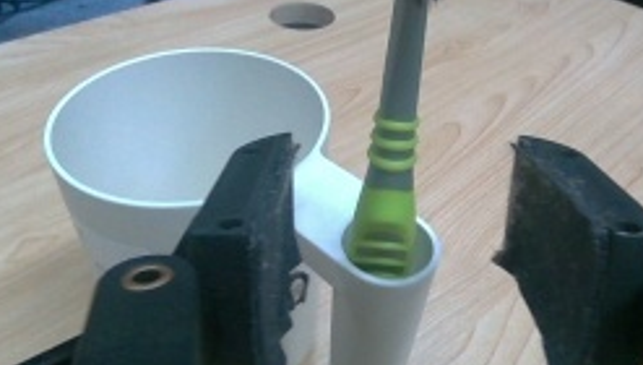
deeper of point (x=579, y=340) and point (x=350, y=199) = point (x=350, y=199)
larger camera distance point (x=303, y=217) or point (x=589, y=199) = point (x=303, y=217)
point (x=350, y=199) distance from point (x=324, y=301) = 10.6 cm
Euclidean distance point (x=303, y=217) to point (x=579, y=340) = 6.3 cm
